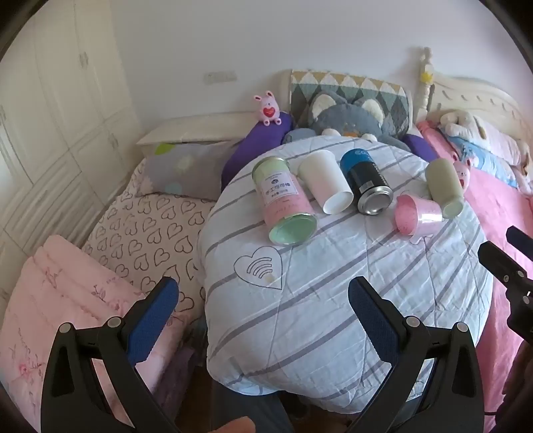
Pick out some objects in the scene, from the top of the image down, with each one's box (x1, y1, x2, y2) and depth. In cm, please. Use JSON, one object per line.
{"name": "pink bunny toy", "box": [254, 91, 282, 126], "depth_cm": 84.6}
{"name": "gray plush toy", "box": [284, 92, 410, 152], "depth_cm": 83.2}
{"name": "purple cushion", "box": [222, 112, 292, 191], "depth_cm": 78.9}
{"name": "purple cushion", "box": [402, 134, 439, 162], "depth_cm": 69.6}
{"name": "gray pillow", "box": [137, 140, 240, 201], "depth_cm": 98.3}
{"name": "black and blue can", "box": [340, 149, 393, 215], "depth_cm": 27.0}
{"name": "white paper cup", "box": [298, 150, 353, 215], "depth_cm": 29.5}
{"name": "pink and green can", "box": [252, 157, 317, 245], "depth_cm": 24.0}
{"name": "pink plastic cup", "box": [395, 194, 443, 244], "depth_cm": 22.1}

